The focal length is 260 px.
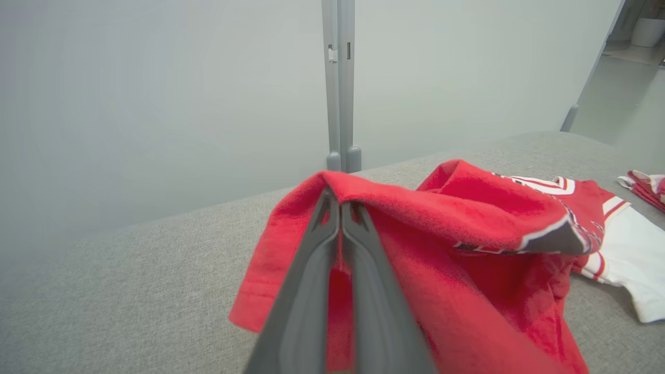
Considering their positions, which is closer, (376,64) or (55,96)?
(55,96)

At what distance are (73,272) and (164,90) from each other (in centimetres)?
34.0

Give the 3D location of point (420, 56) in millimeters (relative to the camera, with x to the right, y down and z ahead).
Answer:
(211, -292, 594)

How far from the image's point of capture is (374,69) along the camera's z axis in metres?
0.57

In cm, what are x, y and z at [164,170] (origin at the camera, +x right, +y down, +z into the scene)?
(-34.9, -1.9, 52.0)

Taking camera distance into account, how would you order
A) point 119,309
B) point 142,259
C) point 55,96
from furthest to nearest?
1. point 55,96
2. point 142,259
3. point 119,309

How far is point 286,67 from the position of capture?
50.1 cm

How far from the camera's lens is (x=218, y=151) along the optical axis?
1.772 feet

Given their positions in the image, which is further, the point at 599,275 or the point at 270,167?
the point at 270,167

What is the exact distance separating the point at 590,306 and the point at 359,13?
0.56 meters

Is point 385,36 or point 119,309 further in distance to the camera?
point 385,36

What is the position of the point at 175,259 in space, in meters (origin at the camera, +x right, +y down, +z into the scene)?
(-0.149, 0.077, 0.236)

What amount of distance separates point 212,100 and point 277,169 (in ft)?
0.68

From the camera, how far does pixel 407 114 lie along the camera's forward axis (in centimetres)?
66.7

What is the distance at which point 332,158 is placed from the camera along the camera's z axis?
2.097 ft

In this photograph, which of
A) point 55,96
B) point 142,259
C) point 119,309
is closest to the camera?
point 119,309

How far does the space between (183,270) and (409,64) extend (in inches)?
23.80

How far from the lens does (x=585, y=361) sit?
0.527 feet

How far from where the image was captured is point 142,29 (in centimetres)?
39.1

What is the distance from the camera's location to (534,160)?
39.1cm

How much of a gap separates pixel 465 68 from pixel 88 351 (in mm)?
830

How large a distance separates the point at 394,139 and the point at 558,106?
680mm

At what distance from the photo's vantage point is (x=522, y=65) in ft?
2.33
